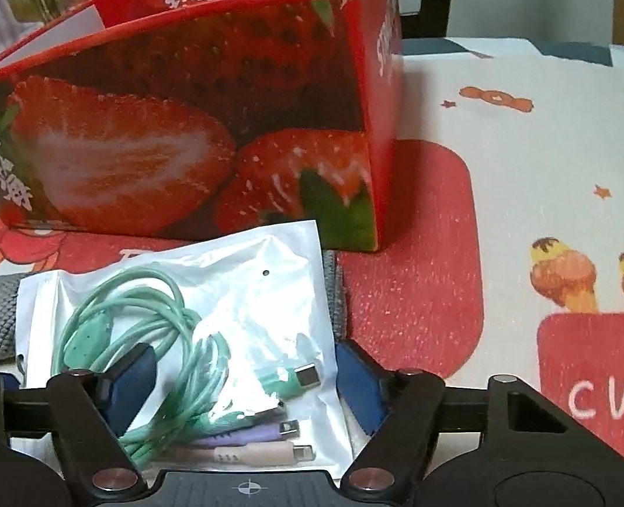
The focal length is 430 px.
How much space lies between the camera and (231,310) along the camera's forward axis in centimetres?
15.8

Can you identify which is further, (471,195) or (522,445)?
(471,195)

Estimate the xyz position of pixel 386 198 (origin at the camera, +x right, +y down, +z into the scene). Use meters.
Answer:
(0.042, -0.030, 0.242)

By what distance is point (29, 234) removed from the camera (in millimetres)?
286

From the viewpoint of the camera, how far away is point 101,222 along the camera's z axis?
0.255 metres

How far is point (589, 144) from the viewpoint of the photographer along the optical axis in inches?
9.74

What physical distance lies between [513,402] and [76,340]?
0.518 feet

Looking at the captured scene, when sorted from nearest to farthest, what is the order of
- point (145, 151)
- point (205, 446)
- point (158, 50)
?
point (205, 446) → point (158, 50) → point (145, 151)

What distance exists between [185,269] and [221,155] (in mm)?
57

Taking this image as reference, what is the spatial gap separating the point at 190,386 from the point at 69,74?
154 mm

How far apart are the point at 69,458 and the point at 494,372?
152 mm

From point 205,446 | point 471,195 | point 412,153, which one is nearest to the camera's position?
point 205,446

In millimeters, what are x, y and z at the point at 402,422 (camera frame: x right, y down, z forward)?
(18, 31, 77)

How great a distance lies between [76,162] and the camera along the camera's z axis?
0.217 metres

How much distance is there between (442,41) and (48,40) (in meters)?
0.407

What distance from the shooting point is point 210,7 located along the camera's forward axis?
13.9 cm

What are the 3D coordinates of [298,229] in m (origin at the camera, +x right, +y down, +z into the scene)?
(-0.006, -0.010, 0.178)

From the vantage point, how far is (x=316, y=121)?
0.549ft

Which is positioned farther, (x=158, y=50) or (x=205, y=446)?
(x=158, y=50)

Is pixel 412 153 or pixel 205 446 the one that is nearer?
pixel 205 446

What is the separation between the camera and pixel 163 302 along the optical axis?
0.161 m

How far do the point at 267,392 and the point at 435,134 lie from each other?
0.704 ft

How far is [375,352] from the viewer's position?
0.176 m
